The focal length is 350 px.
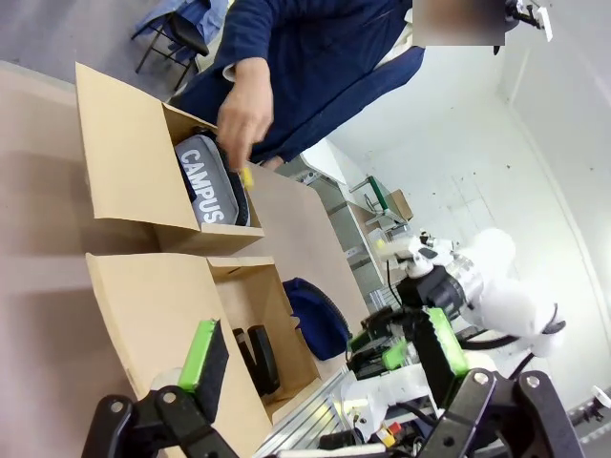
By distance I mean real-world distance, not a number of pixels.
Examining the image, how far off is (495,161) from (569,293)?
1562mm

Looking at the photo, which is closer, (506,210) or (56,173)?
(56,173)

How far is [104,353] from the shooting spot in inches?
13.34

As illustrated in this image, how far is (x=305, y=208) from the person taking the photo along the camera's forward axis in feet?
3.686

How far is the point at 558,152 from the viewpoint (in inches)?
107.29

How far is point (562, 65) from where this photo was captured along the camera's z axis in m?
2.135

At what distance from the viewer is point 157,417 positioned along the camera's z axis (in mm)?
86

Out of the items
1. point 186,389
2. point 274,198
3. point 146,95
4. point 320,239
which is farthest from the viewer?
point 320,239

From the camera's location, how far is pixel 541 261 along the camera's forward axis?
2.856 metres

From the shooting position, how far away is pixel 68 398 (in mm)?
270

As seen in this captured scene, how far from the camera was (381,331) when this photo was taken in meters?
0.498

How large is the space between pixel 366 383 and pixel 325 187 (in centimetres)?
174.0

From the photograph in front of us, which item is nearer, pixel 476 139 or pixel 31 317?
pixel 31 317

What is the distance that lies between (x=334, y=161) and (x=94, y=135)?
5.647 ft

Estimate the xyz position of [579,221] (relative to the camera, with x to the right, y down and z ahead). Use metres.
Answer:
(2.773, -0.124, 2.717)

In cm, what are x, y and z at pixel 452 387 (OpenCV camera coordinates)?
(4.7, 4.9, 9.7)

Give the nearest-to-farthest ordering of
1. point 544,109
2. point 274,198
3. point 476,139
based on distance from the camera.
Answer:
point 274,198 < point 544,109 < point 476,139

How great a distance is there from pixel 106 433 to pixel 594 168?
3.518 meters

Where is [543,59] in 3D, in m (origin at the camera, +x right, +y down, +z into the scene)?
(2.183, -1.600, 2.343)

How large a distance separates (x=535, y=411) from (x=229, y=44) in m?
0.656

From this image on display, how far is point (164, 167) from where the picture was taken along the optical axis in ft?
1.478

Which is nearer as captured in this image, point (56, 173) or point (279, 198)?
point (56, 173)

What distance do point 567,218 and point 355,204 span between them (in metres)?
2.385
